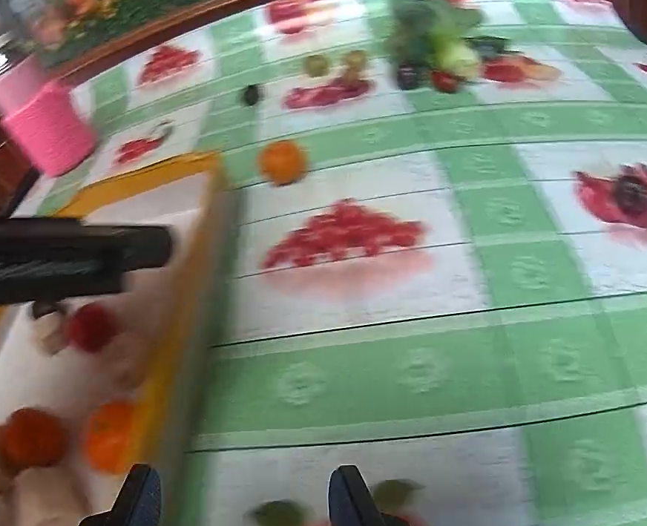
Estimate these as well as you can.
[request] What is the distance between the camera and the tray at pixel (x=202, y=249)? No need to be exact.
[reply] About 0.23 m
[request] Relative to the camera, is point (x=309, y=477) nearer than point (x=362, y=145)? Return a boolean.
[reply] True
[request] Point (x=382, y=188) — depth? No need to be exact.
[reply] About 0.29 m
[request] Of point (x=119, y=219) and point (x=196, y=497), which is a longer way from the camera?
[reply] Point (x=119, y=219)
